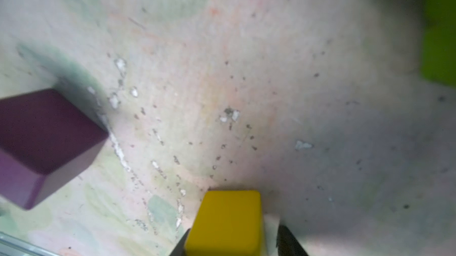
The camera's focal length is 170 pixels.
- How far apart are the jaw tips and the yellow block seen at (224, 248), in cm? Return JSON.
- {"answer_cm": 3.4}
